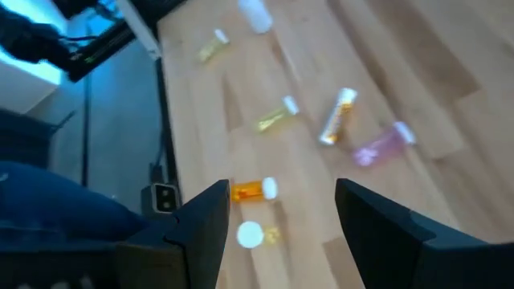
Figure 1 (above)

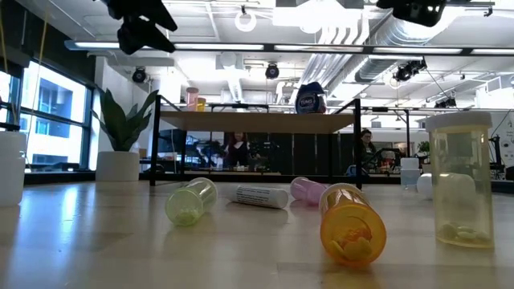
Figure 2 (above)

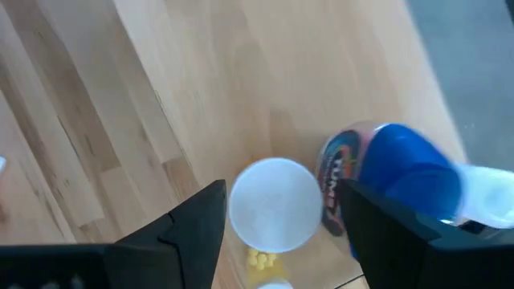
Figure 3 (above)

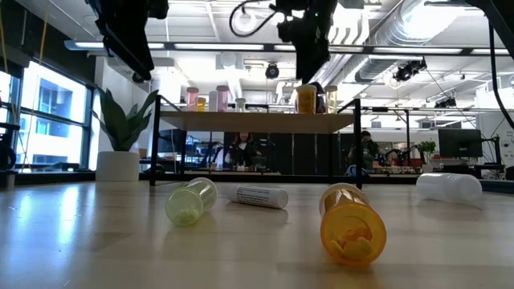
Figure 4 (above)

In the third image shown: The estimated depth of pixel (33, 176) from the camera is 12.2 inches.
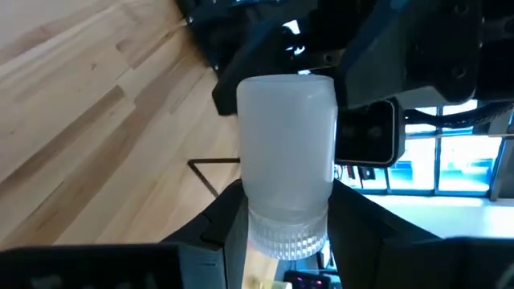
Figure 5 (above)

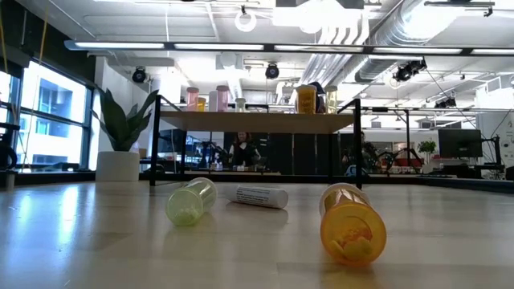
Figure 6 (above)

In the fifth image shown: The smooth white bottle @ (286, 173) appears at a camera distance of 3.5 inches.
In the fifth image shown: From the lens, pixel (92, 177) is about 13.9 inches away.
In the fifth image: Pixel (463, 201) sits 164.9 inches from the camera.
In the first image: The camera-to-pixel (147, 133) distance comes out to 67.8 inches.
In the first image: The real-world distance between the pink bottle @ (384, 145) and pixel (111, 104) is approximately 86.0 inches.
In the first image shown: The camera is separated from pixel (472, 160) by 10.1 inches.
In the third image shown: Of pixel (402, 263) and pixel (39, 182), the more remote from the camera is pixel (39, 182).
